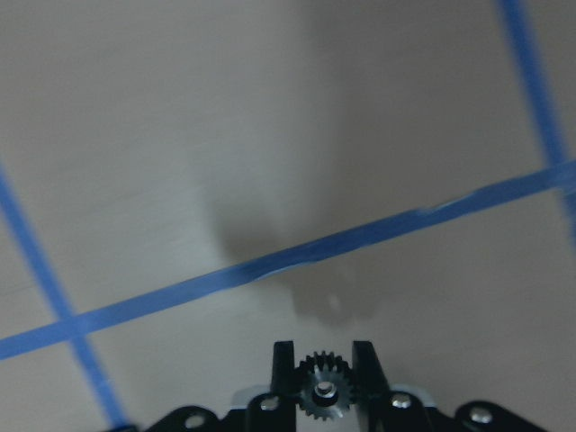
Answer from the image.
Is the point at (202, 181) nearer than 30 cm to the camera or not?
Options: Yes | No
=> Yes
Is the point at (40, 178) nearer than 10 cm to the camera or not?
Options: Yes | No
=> No
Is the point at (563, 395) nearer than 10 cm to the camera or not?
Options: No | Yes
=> No
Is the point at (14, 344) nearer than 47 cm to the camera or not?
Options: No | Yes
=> Yes
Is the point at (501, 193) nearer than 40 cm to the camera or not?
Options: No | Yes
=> Yes
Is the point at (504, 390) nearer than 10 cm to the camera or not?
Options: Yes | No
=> No
